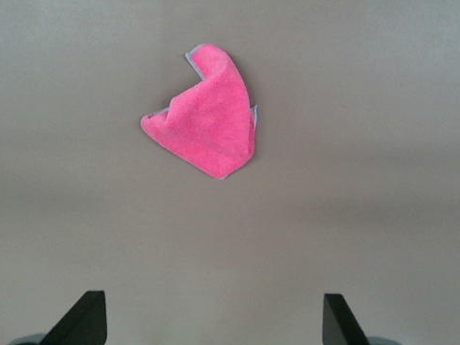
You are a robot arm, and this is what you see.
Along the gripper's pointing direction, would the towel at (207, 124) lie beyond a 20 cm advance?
Yes
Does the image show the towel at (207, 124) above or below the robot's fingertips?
Above
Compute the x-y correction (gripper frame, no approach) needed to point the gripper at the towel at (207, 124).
3.7 cm left and 7.7 cm up
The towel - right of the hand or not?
No
